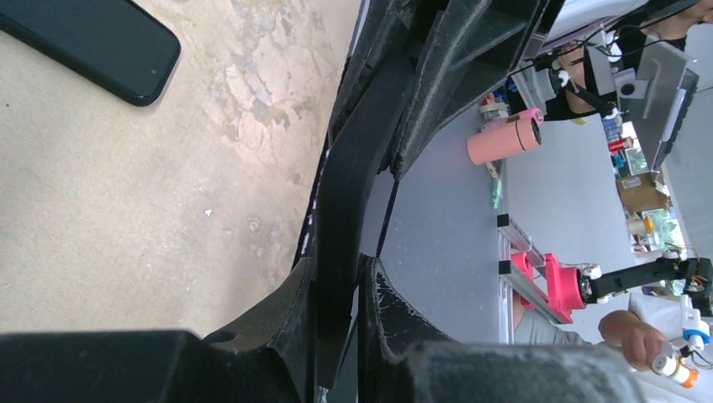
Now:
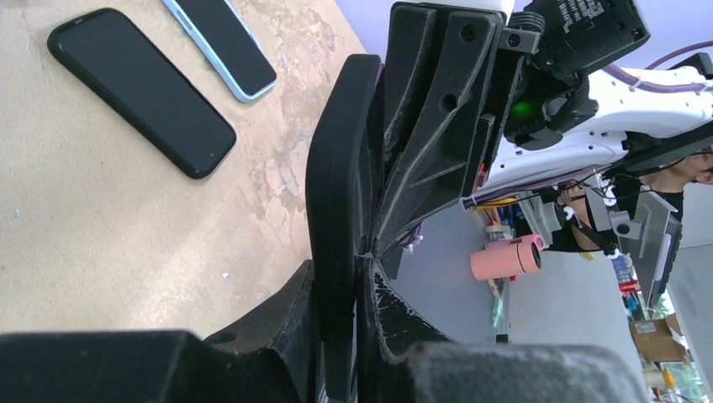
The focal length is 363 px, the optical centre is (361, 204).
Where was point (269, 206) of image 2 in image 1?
[241, 124]
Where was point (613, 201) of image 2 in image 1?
[618, 59]
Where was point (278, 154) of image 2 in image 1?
[239, 57]
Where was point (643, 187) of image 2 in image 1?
[651, 38]
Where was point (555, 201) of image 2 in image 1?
[549, 67]
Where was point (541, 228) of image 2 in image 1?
[534, 99]
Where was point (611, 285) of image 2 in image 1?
[601, 148]
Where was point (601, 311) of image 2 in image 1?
[591, 174]
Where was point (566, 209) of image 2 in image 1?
[561, 75]
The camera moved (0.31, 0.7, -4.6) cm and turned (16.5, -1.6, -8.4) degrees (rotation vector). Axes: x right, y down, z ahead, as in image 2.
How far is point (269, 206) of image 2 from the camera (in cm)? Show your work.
Match in image 1: (241, 124)
Lens distortion: small
With the camera's turn undone = (241, 124) rotated by (-16.5, 1.6, 8.4) degrees = (260, 214)
Disparity in x = 260 − 269 = -9 px, too small to triangulate
Depth ≈ 40.0 cm
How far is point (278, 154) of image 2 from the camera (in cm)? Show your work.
Match in image 1: (239, 57)
Lens distortion: small
With the camera's turn undone = (239, 57) rotated by (-16.5, 1.6, 8.4) degrees = (272, 155)
Disparity in x = 272 − 278 = -6 px, too small to triangulate
Depth ≈ 43.3 cm
